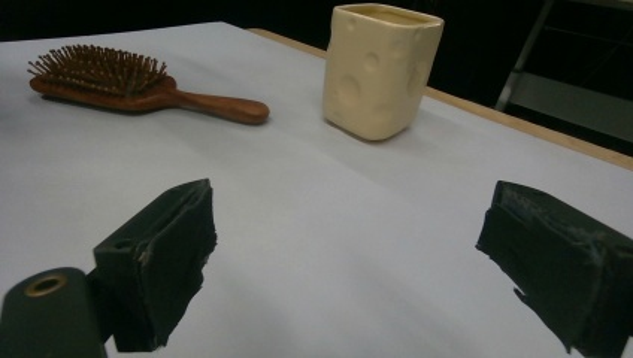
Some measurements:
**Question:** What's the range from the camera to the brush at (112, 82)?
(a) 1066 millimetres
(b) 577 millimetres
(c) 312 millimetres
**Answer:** c

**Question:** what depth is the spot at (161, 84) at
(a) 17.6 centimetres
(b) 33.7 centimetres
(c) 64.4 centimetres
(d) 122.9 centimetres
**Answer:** b

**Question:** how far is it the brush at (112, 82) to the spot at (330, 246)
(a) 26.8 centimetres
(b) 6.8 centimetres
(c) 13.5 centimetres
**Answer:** a

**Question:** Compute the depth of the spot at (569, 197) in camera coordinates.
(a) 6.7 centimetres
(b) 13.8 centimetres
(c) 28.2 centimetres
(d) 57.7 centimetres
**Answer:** c

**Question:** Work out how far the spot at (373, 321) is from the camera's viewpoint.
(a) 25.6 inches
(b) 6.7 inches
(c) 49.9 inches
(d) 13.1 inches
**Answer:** b

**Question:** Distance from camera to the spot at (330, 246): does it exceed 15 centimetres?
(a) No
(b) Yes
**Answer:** b

